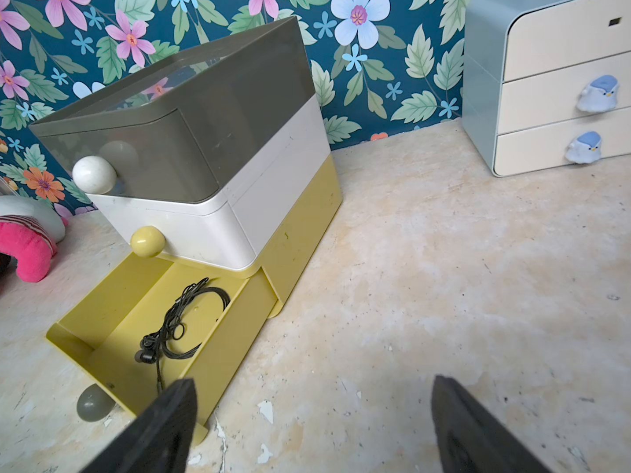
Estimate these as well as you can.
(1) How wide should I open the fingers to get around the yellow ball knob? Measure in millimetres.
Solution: 29
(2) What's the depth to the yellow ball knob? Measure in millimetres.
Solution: 273
